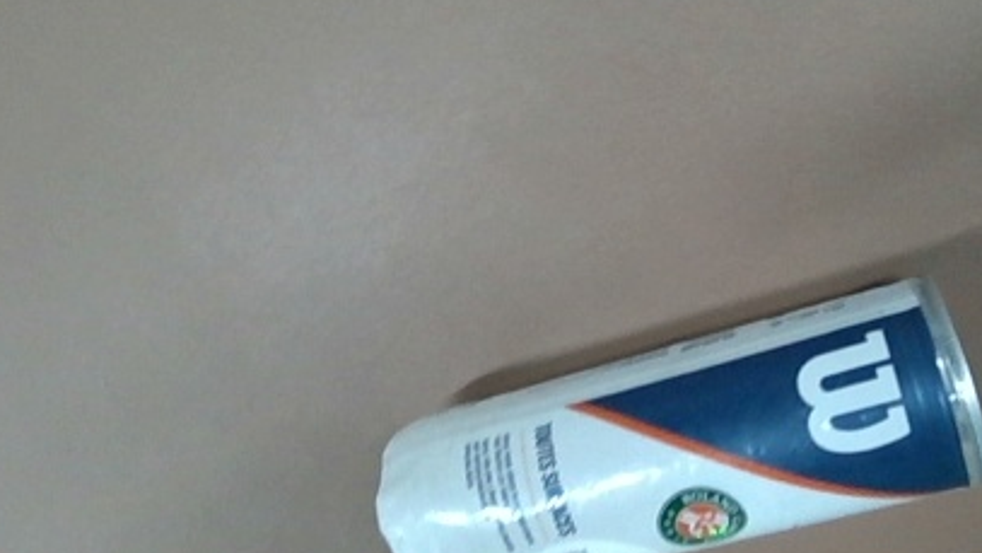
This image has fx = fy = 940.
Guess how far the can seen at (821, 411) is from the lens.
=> ~29.9 cm.
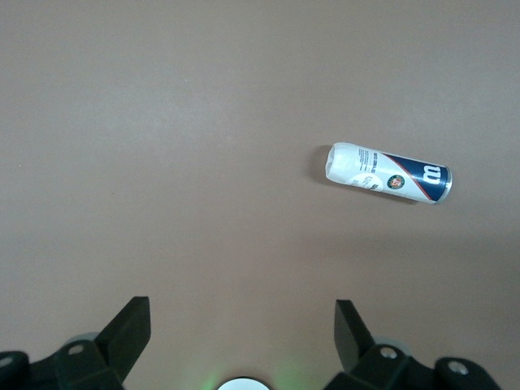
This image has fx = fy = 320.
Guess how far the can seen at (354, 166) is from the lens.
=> ~55.4 cm.
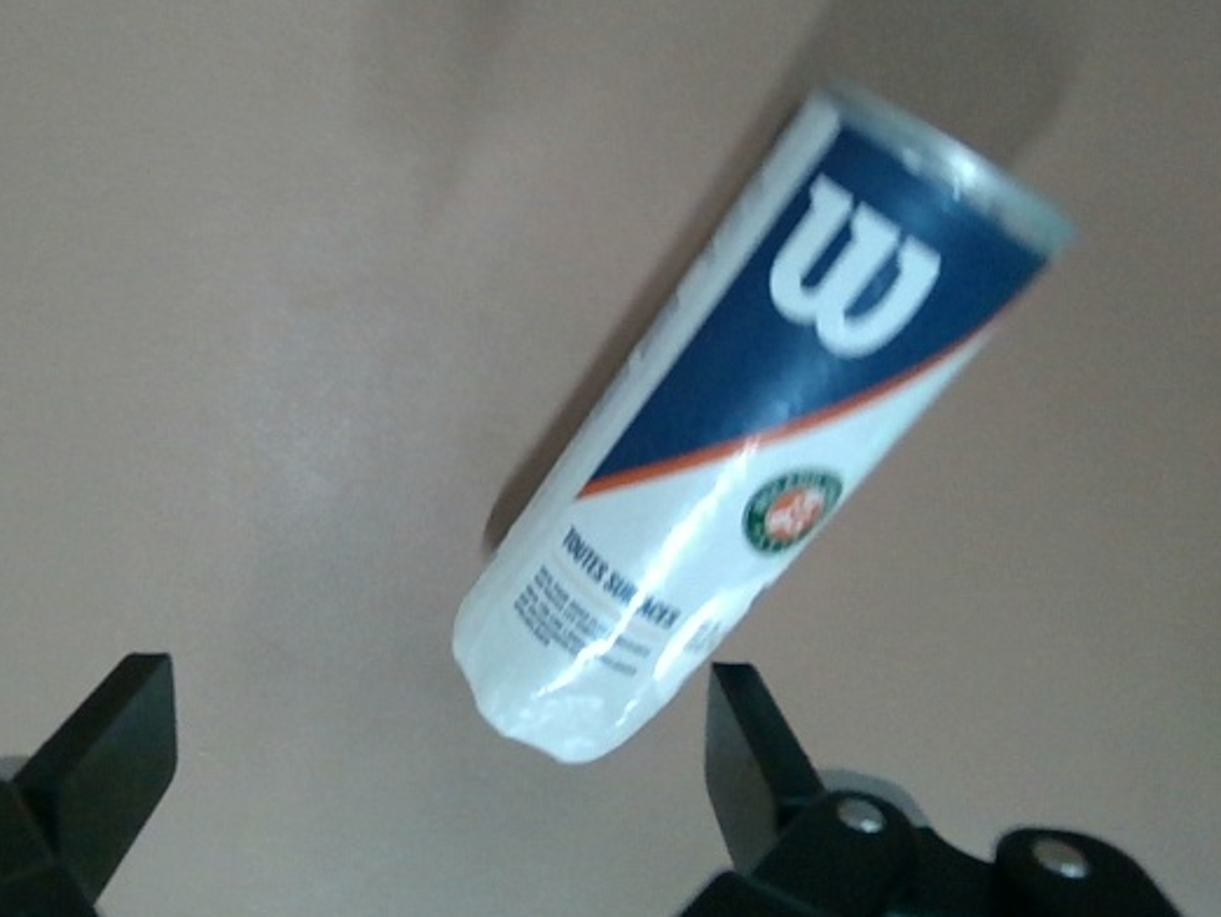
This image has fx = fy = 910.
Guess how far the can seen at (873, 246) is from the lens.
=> ~21.1 cm.
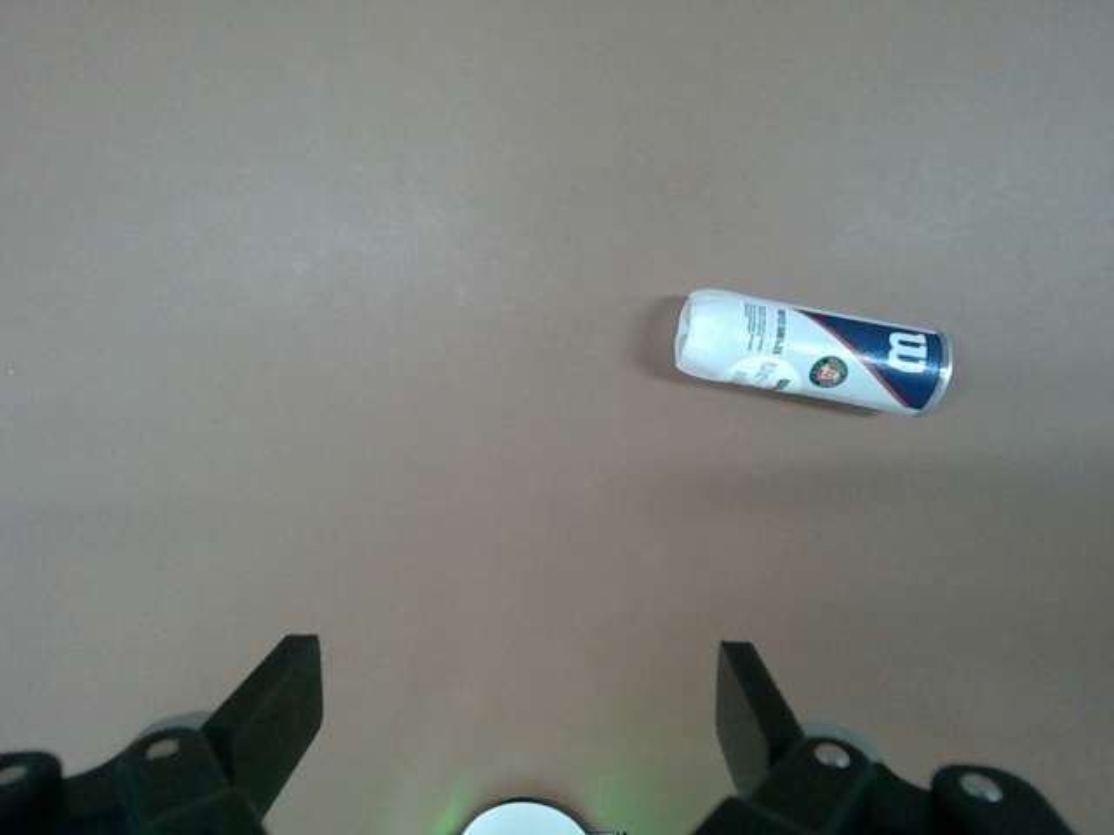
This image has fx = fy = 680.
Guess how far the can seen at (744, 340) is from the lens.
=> ~53.8 cm.
